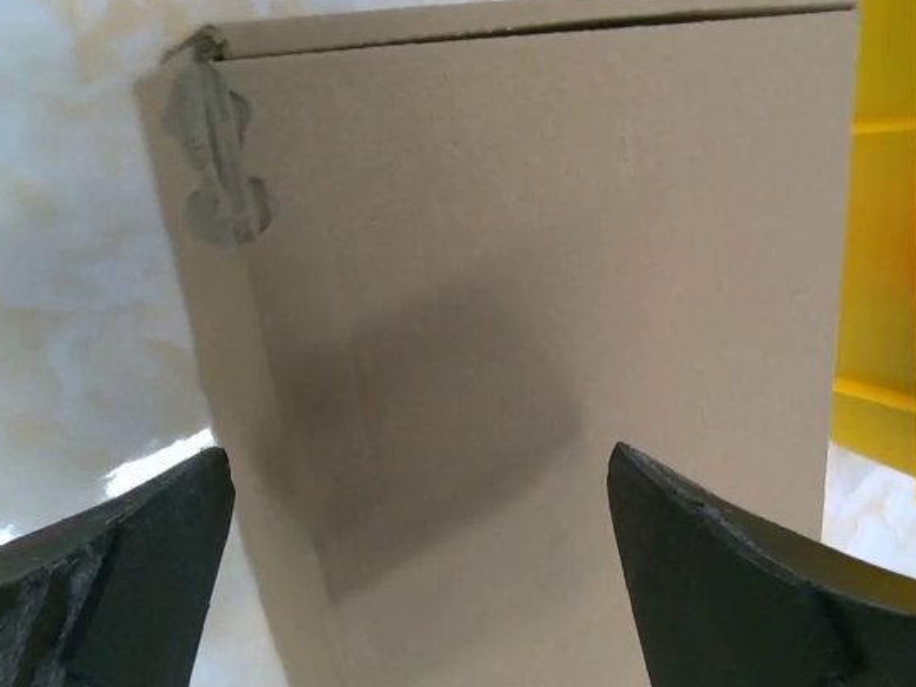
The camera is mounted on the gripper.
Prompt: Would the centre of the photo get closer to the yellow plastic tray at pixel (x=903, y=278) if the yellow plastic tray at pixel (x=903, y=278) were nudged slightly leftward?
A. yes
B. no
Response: A.

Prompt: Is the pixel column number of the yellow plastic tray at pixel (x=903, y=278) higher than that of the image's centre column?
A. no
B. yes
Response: B.

